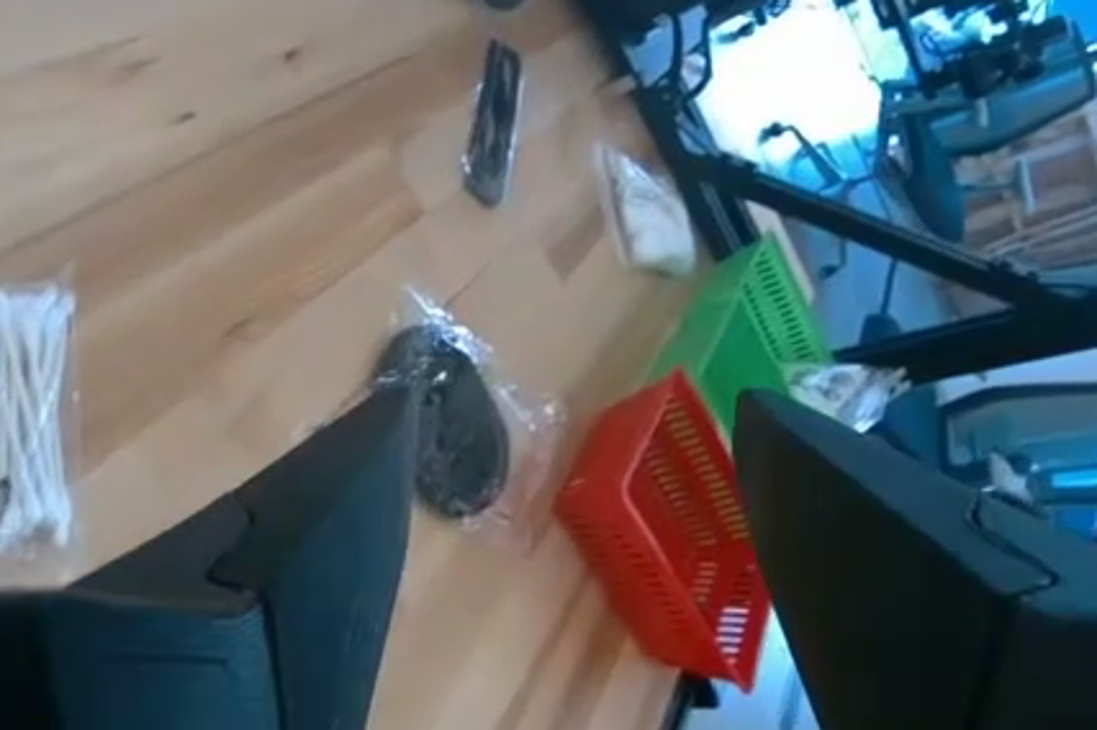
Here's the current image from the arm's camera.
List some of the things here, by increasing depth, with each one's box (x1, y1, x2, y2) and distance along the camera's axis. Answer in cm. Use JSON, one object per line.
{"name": "black item in plastic", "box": [373, 326, 511, 519], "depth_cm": 41.5}
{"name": "clear plastic bag", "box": [370, 290, 568, 550], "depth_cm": 42.6}
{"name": "black item in plastic", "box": [462, 39, 522, 208], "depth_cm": 50.6}
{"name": "red plastic basket", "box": [555, 368, 768, 691], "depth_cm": 52.9}
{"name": "green plastic basket", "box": [650, 236, 832, 437], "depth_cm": 60.2}
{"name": "clear plastic bag", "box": [593, 141, 696, 278], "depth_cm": 61.7}
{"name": "clear plastic bag", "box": [784, 365, 909, 432], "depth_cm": 65.3}
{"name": "office chair", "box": [758, 23, 1097, 244], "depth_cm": 326.7}

